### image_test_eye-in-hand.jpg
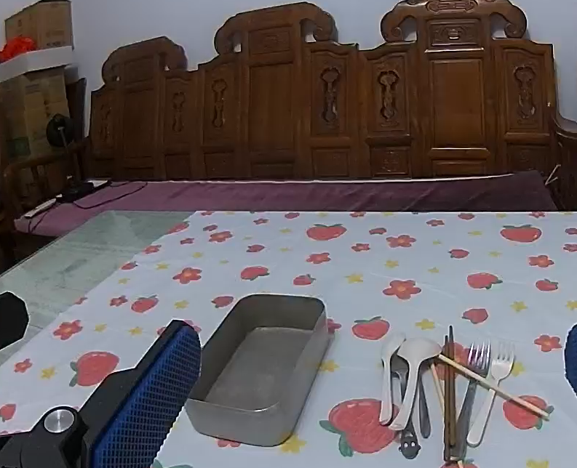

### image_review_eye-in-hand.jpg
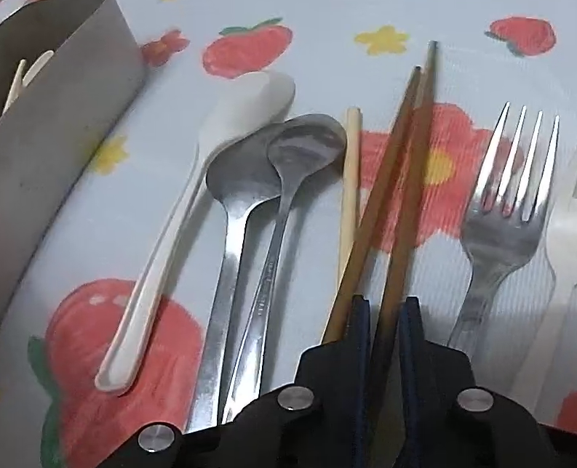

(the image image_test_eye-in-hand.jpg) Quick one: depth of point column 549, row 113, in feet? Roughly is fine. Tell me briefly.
4 ft, roughly.
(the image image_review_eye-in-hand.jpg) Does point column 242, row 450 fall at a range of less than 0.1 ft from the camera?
No.
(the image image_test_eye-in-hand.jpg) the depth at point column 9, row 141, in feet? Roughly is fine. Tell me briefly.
6 ft from the camera.
